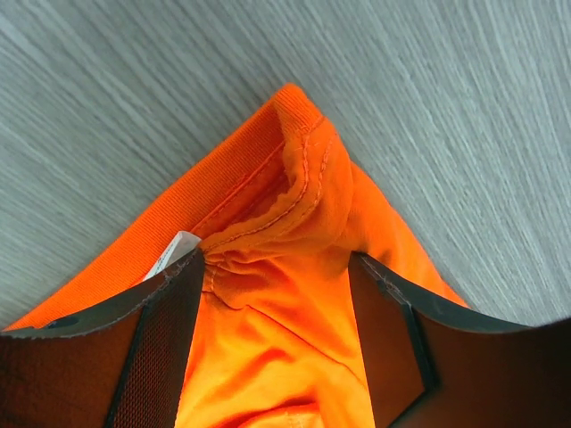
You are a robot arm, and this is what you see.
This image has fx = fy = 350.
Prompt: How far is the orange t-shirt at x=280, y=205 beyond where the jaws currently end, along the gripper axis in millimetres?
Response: 6 millimetres

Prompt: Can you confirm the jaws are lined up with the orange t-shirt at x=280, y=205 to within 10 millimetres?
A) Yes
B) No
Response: B

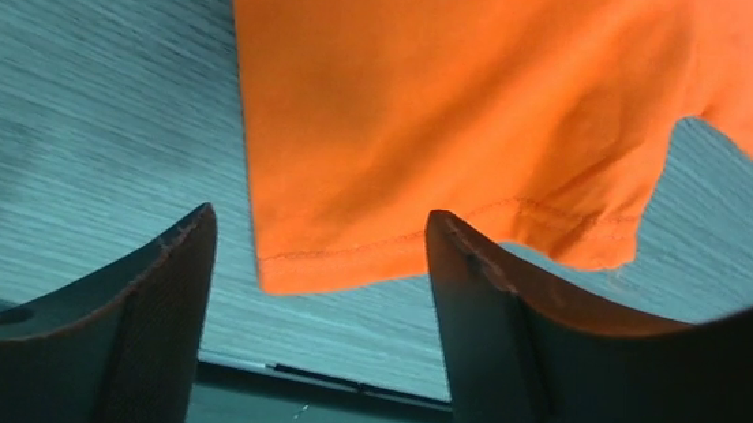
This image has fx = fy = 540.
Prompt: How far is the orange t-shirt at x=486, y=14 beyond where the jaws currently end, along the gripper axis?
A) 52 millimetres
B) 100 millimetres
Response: A

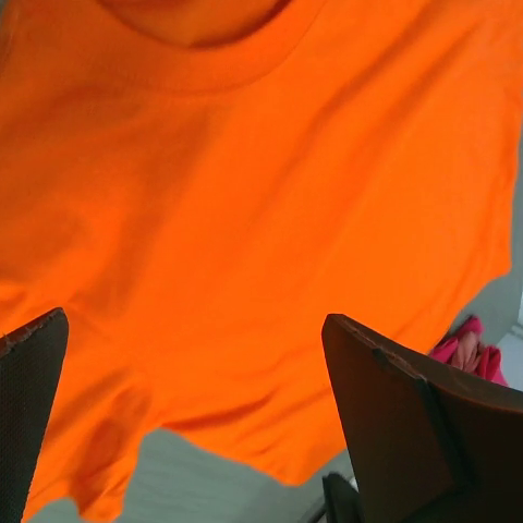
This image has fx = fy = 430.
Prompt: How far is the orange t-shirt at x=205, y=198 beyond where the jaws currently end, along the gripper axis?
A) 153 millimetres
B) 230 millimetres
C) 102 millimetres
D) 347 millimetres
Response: C

